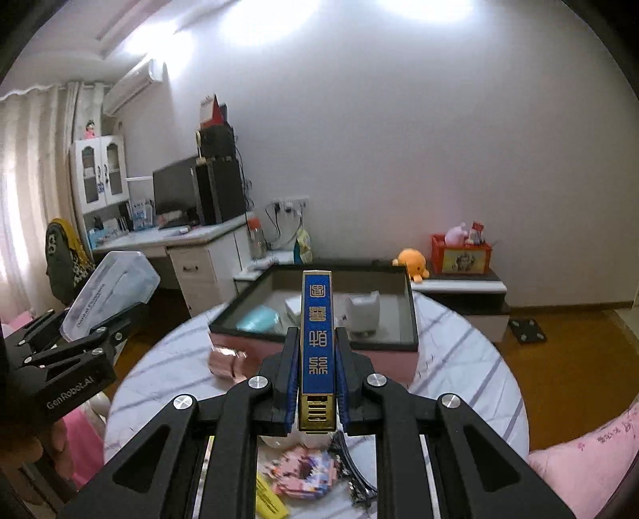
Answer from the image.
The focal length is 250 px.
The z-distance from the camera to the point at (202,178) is 118.4 centimetres.
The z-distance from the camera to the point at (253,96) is 124.1 centimetres.
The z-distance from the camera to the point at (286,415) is 6.7 centimetres.
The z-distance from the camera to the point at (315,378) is 9.2 centimetres.
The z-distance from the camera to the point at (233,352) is 28.8 centimetres.
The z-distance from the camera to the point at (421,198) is 125.7 centimetres.
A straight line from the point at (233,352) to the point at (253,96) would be 158.5 centimetres long.
